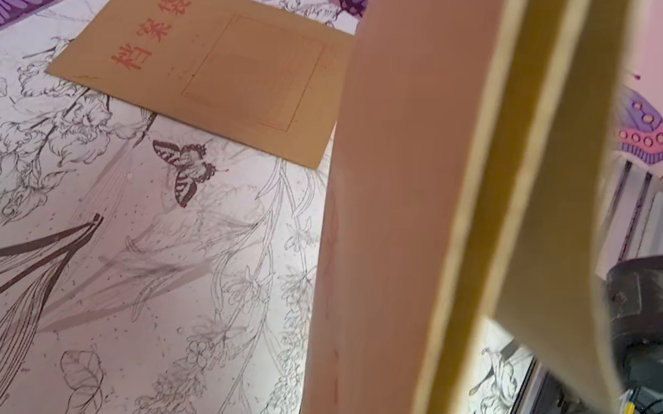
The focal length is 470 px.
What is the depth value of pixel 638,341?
36.1cm
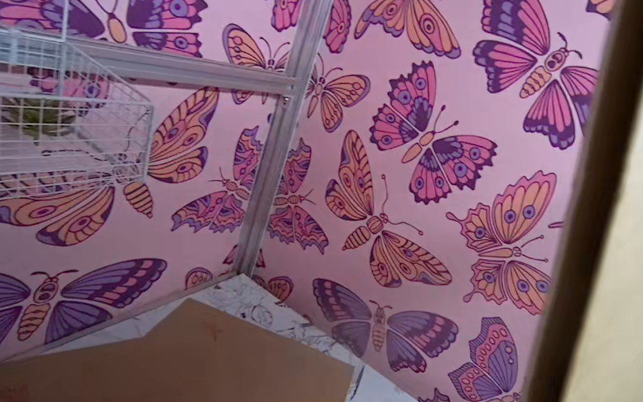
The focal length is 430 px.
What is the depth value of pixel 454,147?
72.8cm
